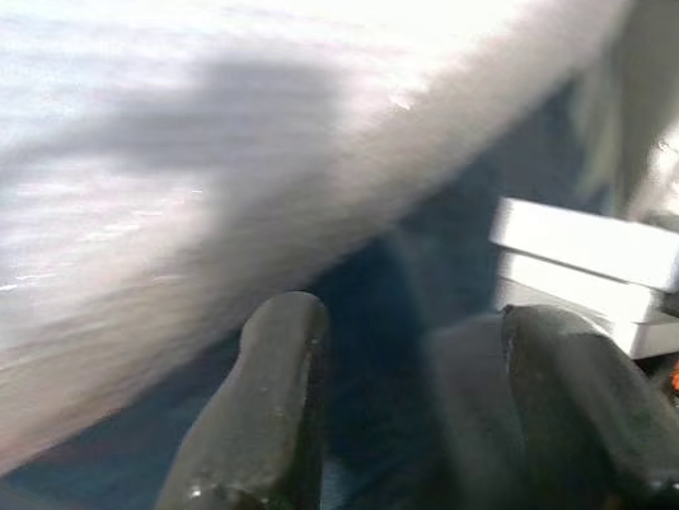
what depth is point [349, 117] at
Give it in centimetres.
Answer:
Around 17.5 centimetres
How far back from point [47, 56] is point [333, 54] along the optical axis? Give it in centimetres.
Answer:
Around 3.9 centimetres
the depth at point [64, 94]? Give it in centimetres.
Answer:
Around 12.3 centimetres
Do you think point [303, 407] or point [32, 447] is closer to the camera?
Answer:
Point [303, 407]
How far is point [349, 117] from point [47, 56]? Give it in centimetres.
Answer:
Around 8.8 centimetres
